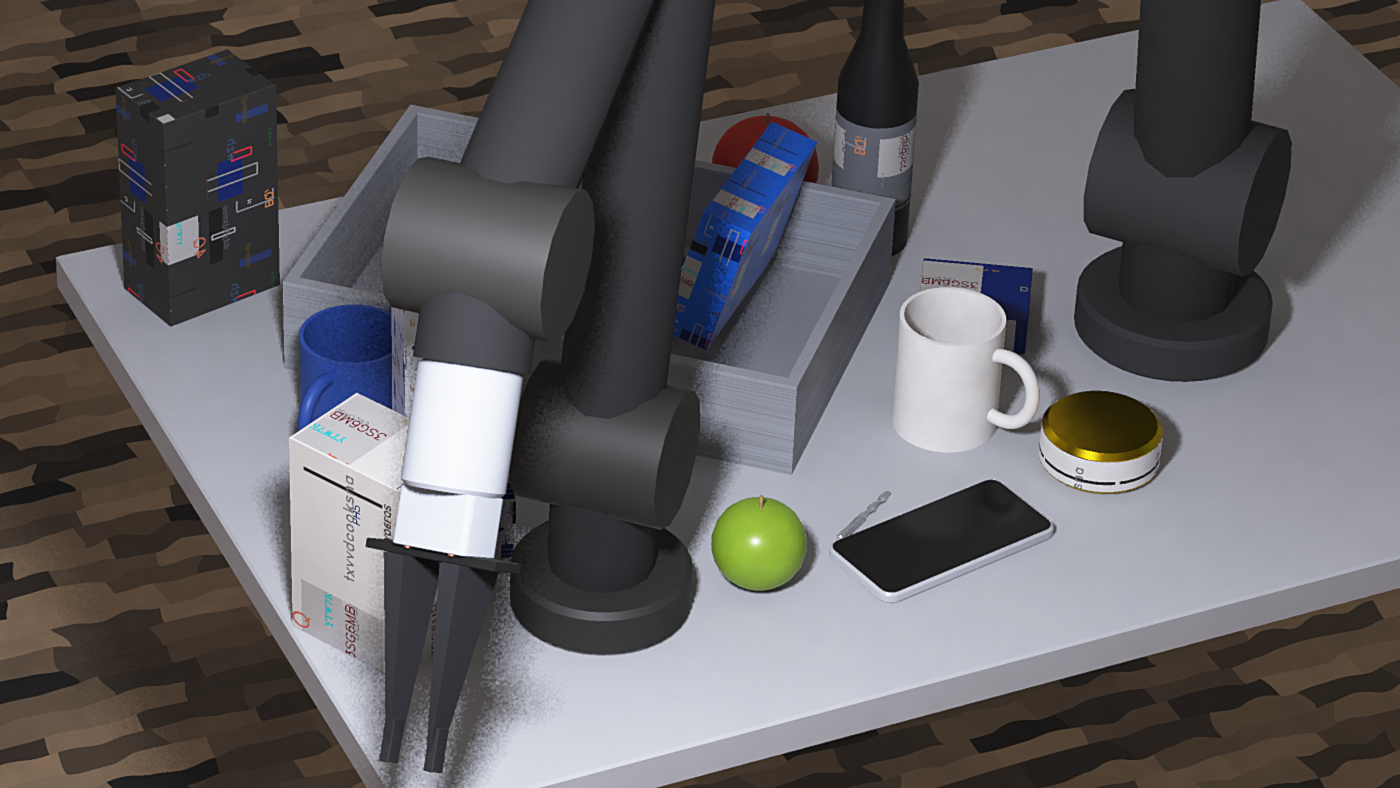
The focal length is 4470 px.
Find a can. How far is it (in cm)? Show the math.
Position in the image: (1100, 442)
Opposite edges: (1040, 436), (1160, 448)
Span in pixels = √((1160 - 1040)² + (448 - 436)²) = 121 px
Real span ≈ 8.4 cm
Distance = focal length × real span / span in pixels = 4470 × 8.4 / 121 = 310.3 cm
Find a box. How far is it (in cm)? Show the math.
Position in the image: (198, 186)
Opposite edges: (194, 61), (205, 313)
Span in pixels = √((205 - 194)² + (313 - 61)²) = 252 px
Real span ≈ 18.6 cm
Distance = focal length × real span / span in pixels = 4470 × 18.6 / 252 = 329.9 cm
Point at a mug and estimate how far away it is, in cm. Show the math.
Position in the image: (954, 371)
Opposite edges: (962, 450), (974, 291)
Span in pixels = √((974 - 962)² + (450 - 291)²) = 159 px
Real span ≈ 11.3 cm
Distance = focal length × real span / span in pixels = 4470 × 11.3 / 159 = 317.7 cm
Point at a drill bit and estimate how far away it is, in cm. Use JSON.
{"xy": [862, 516], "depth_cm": 307.9}
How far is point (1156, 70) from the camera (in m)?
3.12
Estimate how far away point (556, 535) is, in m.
2.94
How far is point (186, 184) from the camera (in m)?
3.19
